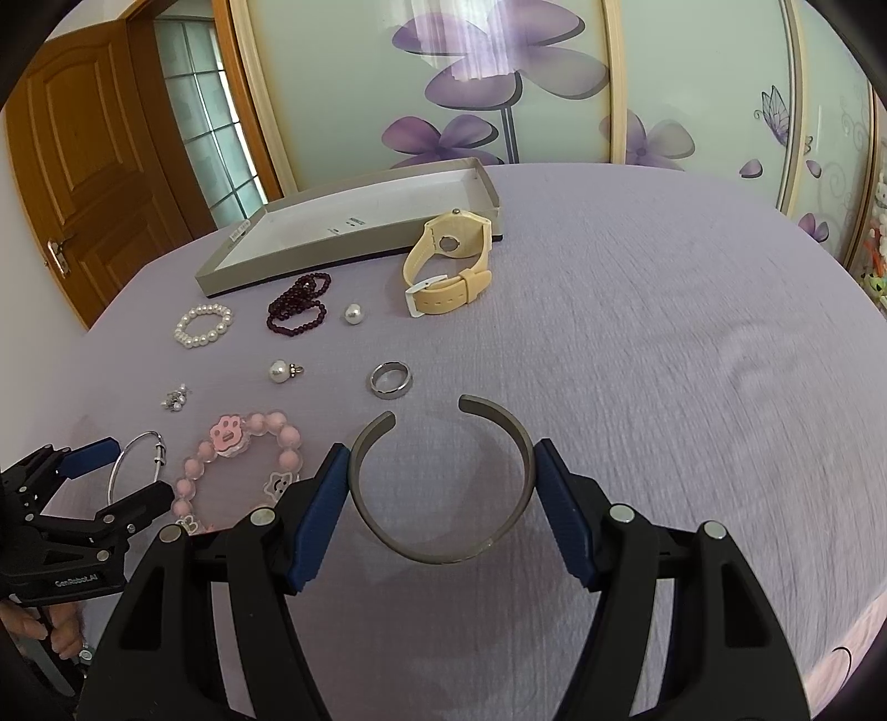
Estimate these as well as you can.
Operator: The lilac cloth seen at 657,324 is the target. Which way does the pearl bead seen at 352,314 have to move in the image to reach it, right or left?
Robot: Right.
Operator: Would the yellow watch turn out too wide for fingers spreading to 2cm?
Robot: Yes.
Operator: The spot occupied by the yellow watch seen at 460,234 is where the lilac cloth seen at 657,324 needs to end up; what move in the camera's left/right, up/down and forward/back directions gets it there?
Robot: Left: 11.6cm / up: 6.8cm / forward: 5.7cm.
